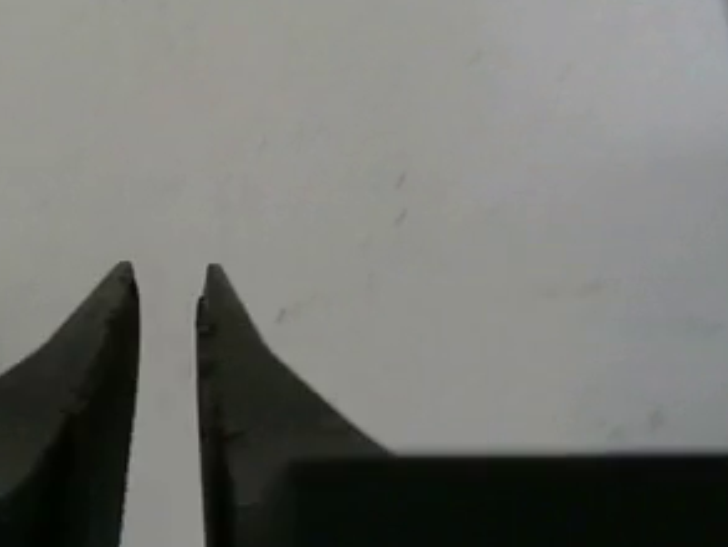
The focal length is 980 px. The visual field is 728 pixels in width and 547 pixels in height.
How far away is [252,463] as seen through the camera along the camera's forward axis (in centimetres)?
7.8

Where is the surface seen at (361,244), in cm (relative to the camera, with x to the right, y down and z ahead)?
(-0.2, -1.3, 42.0)

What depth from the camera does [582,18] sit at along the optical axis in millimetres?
351

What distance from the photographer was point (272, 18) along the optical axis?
0.418 metres

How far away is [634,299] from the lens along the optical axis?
366mm

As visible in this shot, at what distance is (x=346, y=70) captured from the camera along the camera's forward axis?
40.4cm

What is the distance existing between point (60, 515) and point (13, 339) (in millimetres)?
523

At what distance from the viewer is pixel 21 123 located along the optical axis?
51.7cm

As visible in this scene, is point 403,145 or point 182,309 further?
point 182,309

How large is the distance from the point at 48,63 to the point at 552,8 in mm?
274

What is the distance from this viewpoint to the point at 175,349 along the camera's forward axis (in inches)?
19.31

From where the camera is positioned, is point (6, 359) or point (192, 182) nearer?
point (192, 182)

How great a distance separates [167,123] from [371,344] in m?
0.145

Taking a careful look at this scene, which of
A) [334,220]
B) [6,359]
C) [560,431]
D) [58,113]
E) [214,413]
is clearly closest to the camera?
[214,413]

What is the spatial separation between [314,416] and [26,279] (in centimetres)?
48.8

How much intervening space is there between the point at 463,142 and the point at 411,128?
2.3cm

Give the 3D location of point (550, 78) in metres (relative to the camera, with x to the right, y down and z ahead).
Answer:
(0.067, -0.071, 0.362)

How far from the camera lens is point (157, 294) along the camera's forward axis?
19.18 inches

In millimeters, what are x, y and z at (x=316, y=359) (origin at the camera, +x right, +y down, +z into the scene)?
(-22, 38, 445)

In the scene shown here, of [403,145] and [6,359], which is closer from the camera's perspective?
[403,145]

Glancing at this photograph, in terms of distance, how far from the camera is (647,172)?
0.353 meters

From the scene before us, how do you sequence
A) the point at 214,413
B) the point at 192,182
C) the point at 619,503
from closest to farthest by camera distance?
the point at 619,503 < the point at 214,413 < the point at 192,182

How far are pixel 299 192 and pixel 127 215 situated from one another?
0.359 feet
